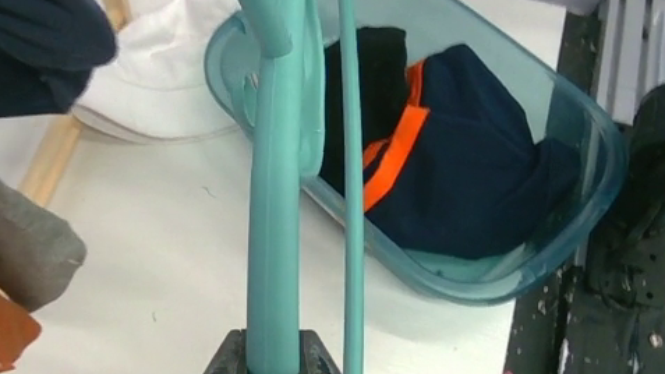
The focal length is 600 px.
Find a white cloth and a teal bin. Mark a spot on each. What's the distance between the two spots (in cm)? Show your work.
White cloth: pixel (148, 102), depth ≈ 60.9 cm
Teal bin: pixel (402, 2), depth ≈ 61.1 cm
Gap across the image ≈ 27.7 cm
Depth gap = 61.1 - 60.9 = 0.2 cm
Straight-line distance = √(gap across the image² + depth gap²) = √(27.7² + 0.2²) = 27.7 cm
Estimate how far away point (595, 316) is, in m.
0.540
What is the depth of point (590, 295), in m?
0.549
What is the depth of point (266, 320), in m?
0.115
